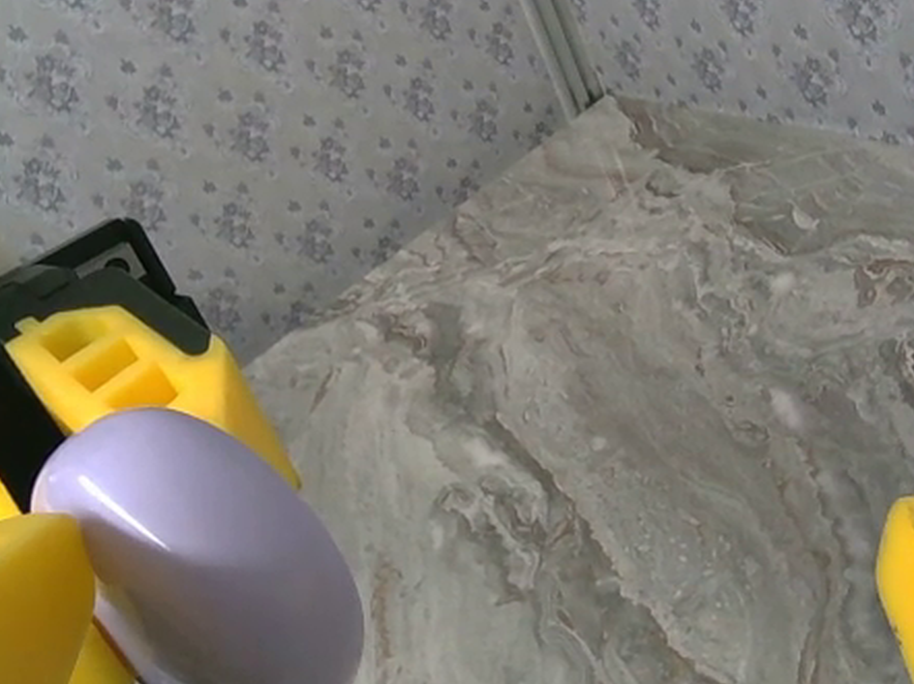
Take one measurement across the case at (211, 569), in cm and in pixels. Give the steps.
True span ~ 3.0 cm
Edges: (111, 641), (305, 503)
Span in pixels = sqrt((305 - 111)**2 + (641 - 503)**2) = 238 px
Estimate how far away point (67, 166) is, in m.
0.695
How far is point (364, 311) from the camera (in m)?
0.748
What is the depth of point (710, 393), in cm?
50.4
